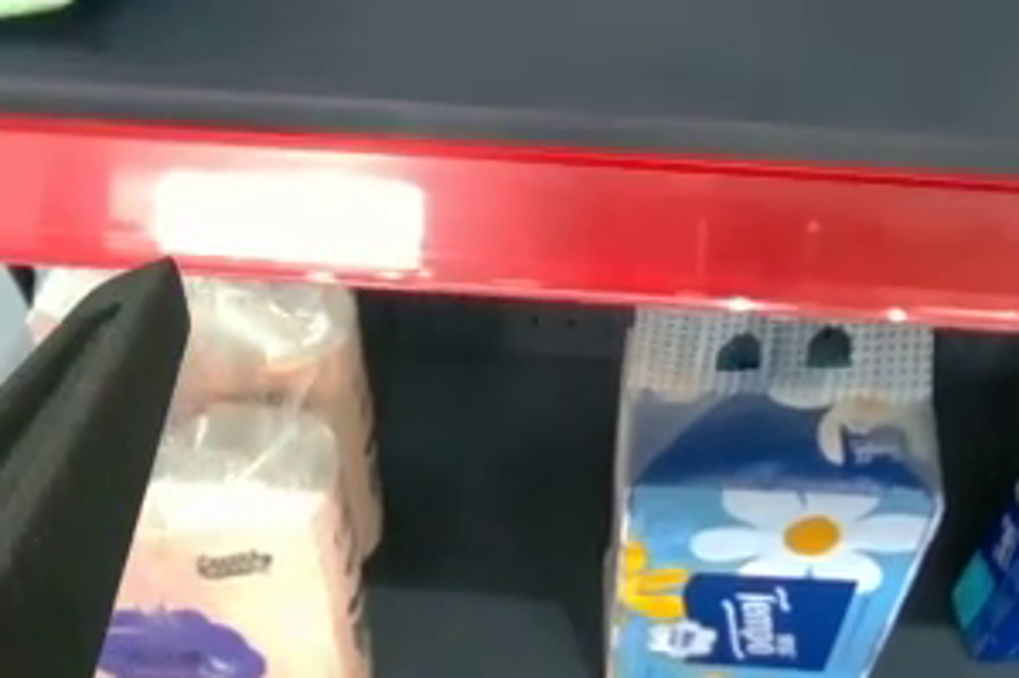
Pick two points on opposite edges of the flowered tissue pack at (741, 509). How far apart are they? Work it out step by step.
Physical size ≈ 13.2 cm
Endpoints: (621, 502), (934, 521)
Size in pixels = √((934 - 621)² + (521 - 502)²) = 314 px
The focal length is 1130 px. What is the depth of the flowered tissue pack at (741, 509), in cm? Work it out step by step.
Distance from the camera = focal length · physical size / size in pixels = 1130 · 13.2 / 314 = 47.5 cm
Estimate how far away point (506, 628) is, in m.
0.637
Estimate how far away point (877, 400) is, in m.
0.489
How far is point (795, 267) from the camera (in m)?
0.281
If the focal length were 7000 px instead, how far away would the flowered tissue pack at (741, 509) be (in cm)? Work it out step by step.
Distance from the camera = focal length · physical size / size in pixels = 7000 · 13.2 / 314 = 294.3 cm
